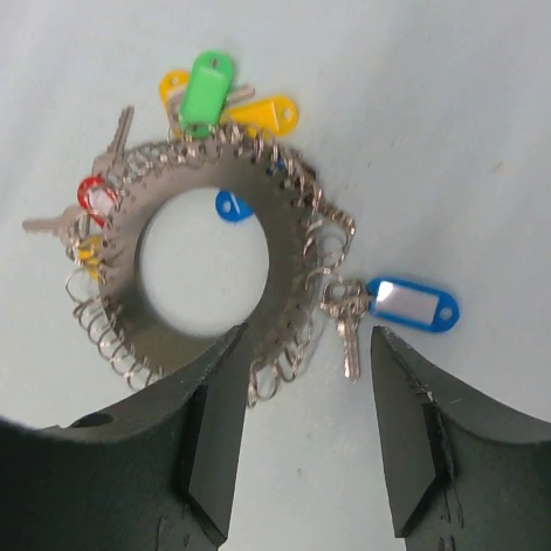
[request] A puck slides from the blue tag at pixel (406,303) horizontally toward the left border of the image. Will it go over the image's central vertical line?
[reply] Yes
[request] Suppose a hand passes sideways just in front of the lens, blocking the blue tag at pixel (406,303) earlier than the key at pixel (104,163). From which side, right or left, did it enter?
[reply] Right
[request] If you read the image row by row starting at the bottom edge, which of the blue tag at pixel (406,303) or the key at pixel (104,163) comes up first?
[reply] The blue tag
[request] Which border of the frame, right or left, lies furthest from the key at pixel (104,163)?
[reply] Right
